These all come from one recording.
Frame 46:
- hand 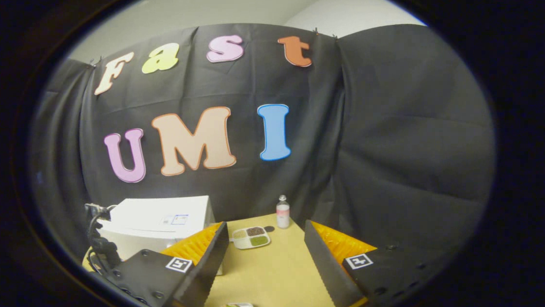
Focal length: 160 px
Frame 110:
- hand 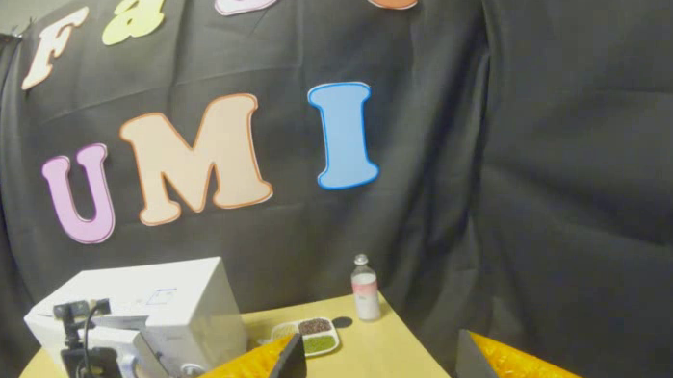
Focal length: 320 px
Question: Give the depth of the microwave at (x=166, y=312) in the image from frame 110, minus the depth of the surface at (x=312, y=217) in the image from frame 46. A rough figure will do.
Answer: -53 cm.

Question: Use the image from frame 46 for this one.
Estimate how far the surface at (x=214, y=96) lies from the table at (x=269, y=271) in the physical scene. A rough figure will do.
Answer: About 84 cm.

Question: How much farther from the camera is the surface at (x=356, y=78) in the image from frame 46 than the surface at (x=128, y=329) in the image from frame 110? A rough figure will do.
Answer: 32 cm.

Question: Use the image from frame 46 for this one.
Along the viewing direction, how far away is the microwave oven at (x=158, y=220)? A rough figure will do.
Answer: About 34 cm.

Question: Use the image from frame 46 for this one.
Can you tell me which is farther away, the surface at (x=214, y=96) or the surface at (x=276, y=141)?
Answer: The surface at (x=276, y=141).

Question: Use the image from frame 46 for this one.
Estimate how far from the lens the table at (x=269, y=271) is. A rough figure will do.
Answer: About 39 cm.

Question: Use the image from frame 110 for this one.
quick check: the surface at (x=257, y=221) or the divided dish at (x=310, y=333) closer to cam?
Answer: The divided dish at (x=310, y=333).

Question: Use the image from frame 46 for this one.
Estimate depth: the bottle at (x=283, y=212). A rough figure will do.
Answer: About 65 cm.

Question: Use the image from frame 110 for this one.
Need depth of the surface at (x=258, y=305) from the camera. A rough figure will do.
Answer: About 81 cm.

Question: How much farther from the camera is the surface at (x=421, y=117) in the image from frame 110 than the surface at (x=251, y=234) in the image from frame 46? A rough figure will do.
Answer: 15 cm.

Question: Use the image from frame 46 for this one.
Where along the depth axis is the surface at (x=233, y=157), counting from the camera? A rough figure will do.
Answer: About 70 cm.

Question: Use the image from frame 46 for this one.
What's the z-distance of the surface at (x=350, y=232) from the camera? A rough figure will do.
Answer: About 80 cm.

